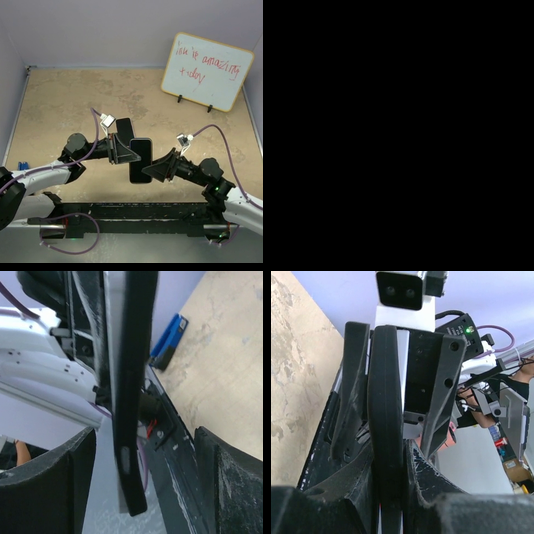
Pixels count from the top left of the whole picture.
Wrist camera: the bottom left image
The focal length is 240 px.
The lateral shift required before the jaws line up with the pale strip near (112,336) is 1.2 cm to the left.
